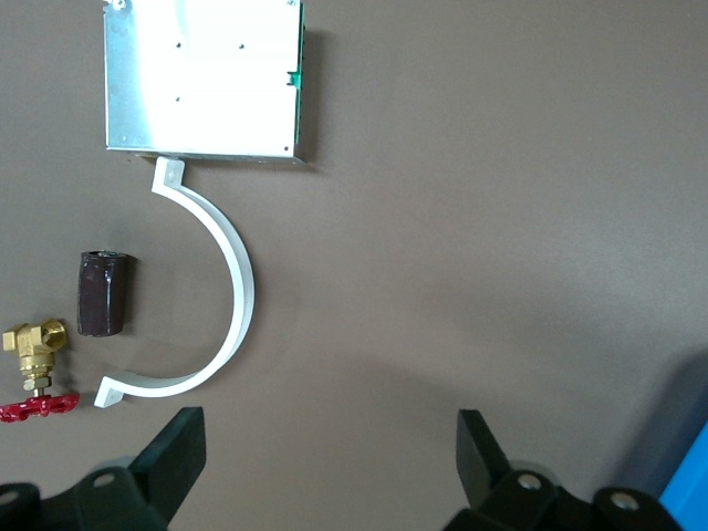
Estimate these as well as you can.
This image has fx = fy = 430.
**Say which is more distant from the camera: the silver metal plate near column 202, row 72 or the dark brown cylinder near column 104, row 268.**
The dark brown cylinder.

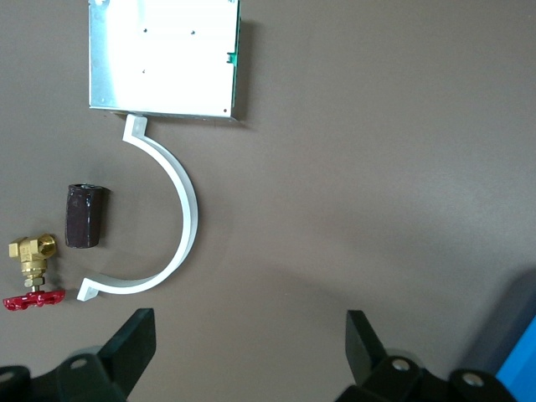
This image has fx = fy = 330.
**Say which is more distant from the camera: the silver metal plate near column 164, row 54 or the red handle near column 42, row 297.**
The red handle.

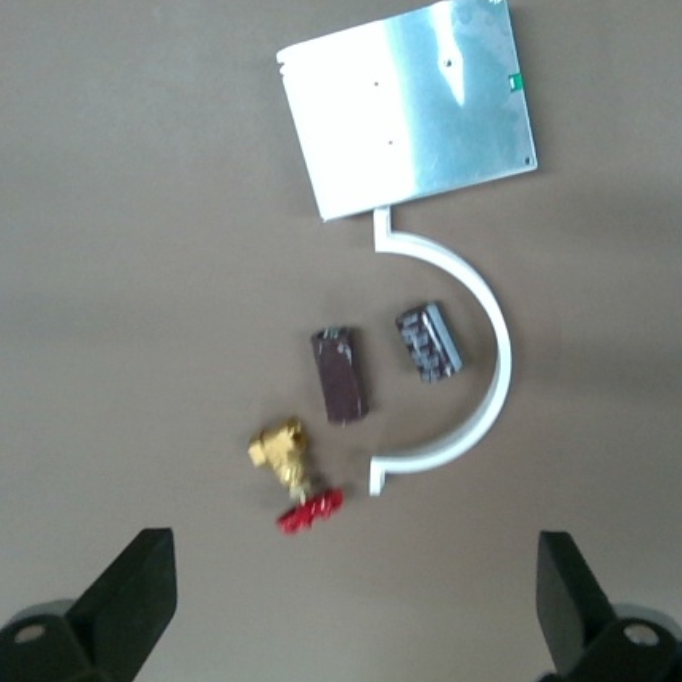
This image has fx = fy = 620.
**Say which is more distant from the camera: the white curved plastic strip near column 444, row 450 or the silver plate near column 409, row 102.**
The white curved plastic strip.

